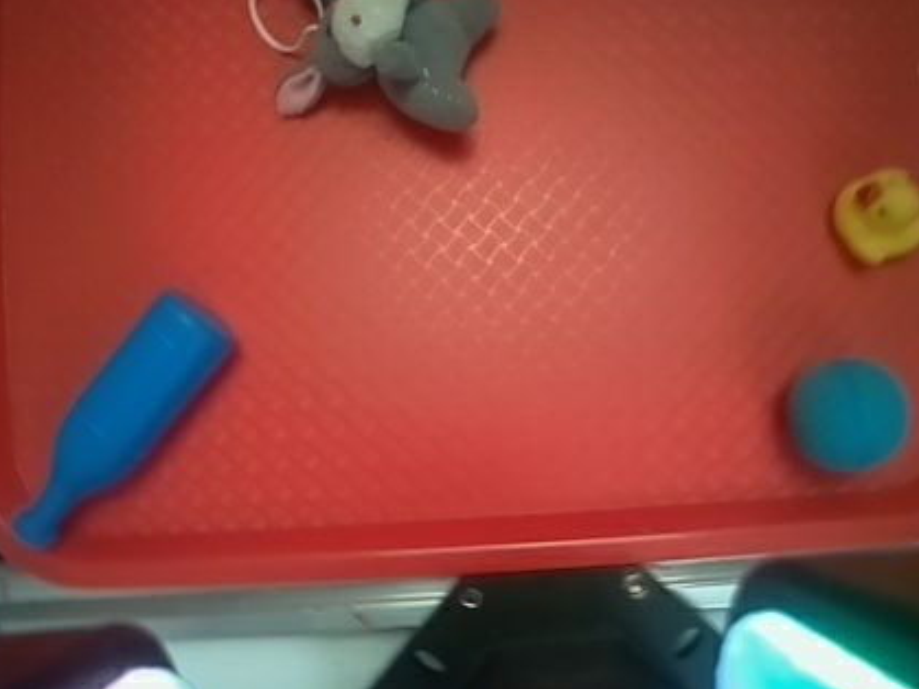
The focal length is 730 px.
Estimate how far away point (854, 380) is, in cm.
24.3
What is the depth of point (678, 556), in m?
0.257
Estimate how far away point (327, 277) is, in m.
0.273
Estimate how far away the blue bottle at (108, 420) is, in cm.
26.0
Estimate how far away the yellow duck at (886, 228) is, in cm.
27.2
